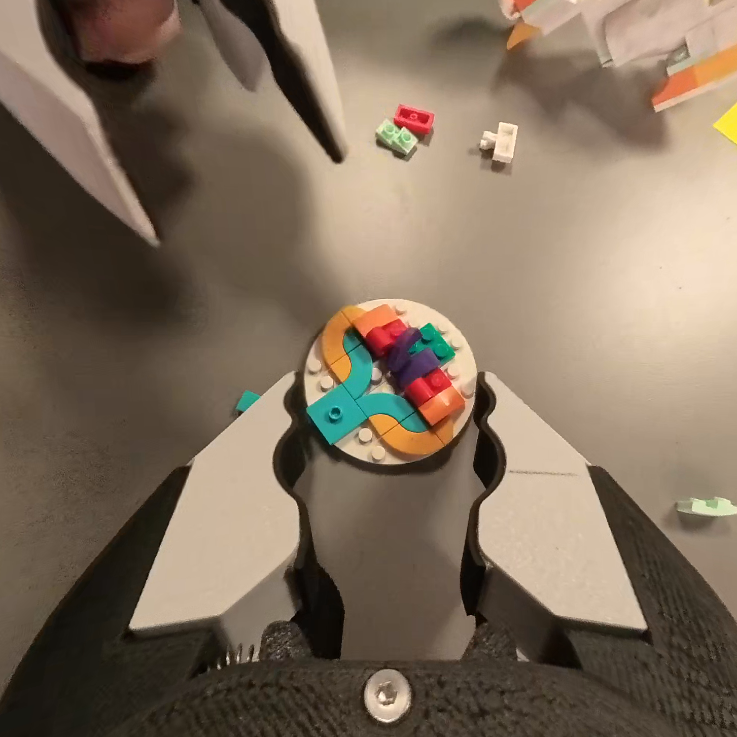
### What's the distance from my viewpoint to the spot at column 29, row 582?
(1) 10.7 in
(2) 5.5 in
2

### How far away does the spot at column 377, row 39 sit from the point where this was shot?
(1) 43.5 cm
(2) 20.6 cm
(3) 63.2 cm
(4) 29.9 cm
2

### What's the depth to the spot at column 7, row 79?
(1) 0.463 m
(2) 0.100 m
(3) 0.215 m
2

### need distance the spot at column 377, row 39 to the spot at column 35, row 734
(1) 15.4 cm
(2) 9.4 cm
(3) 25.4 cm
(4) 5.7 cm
3

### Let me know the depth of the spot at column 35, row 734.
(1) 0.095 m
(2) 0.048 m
2

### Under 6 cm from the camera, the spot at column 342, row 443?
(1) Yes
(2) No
2

